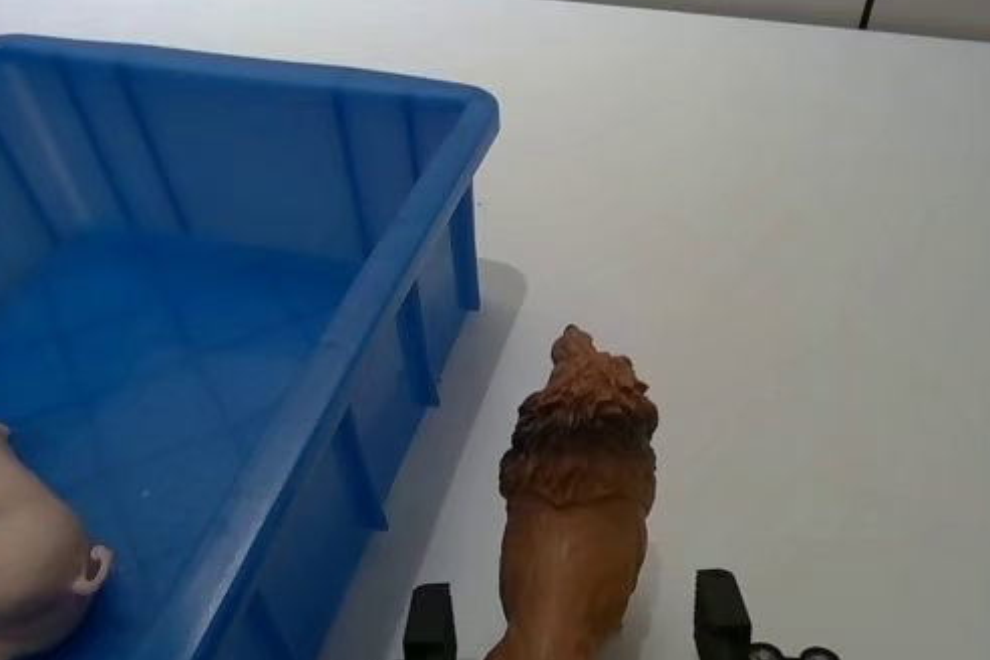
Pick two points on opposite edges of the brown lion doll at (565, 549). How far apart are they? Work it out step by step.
True span ≈ 3.1 cm
Edge pixels: (501, 544), (645, 557)
Apparent span = √((645 − 501)² + (557 − 544)²) = 145 px
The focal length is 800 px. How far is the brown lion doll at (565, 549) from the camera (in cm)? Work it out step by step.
Distance from the camera = focal length × true span / apparent span = 800 × 3.1 / 145 = 17.1 cm
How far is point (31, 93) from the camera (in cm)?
27.2
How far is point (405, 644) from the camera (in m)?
0.156
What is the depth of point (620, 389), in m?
0.174
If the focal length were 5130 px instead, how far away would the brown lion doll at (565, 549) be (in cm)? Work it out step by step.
Distance from the camera = focal length × true span / apparent span = 5130 × 3.1 / 145 = 109.7 cm
